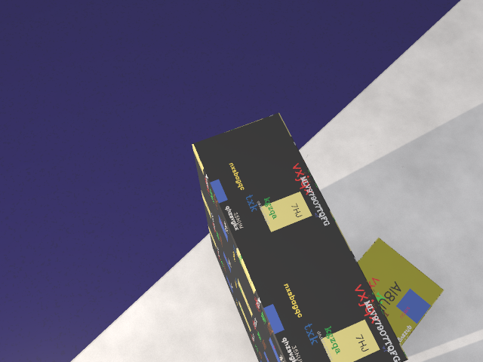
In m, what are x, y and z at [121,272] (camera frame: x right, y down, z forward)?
(-0.283, 0.217, 1.160)

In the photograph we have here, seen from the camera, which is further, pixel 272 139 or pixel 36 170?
pixel 36 170

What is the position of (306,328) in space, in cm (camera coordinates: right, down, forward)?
(3.3, 7.6, 25.3)

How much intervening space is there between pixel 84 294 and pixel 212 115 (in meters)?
0.56

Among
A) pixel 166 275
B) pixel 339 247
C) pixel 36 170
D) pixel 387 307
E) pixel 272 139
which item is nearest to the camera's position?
pixel 339 247

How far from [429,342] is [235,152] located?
0.30 meters

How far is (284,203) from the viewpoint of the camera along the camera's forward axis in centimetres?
28.2

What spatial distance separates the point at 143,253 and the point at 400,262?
82.1cm

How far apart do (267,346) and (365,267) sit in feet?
0.60

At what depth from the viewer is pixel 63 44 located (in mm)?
1442

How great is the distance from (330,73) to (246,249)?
120.2 centimetres

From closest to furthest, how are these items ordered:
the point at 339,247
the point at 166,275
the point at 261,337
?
the point at 339,247 < the point at 261,337 < the point at 166,275

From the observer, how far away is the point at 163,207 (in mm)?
1228

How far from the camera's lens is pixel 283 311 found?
0.26m

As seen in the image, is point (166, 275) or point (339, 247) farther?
point (166, 275)

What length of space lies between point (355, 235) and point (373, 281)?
0.06 metres

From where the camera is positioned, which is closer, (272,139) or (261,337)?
(272,139)

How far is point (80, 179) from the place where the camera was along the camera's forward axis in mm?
1260

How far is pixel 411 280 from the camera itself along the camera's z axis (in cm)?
45.4

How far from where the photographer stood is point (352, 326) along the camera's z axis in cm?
25.3

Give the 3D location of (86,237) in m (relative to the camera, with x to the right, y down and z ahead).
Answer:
(-0.378, 0.139, 1.196)

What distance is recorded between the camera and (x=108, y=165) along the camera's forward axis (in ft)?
4.19

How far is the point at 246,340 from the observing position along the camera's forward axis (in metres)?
0.46
